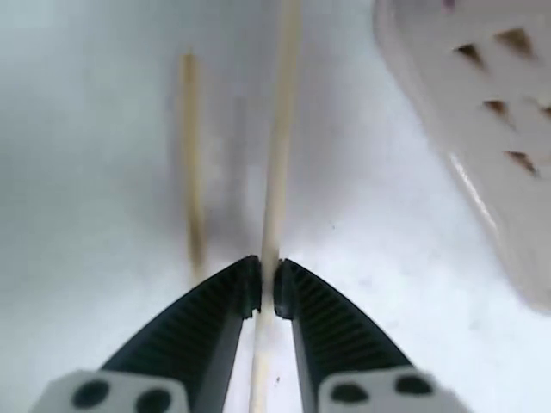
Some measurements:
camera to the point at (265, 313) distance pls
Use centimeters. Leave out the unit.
13.6
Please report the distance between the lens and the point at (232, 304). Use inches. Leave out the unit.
4.2
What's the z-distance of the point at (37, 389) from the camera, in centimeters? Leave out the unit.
13.3
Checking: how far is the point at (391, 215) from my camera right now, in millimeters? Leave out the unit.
131
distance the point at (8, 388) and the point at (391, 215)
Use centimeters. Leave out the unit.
14.4
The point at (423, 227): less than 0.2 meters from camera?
Yes
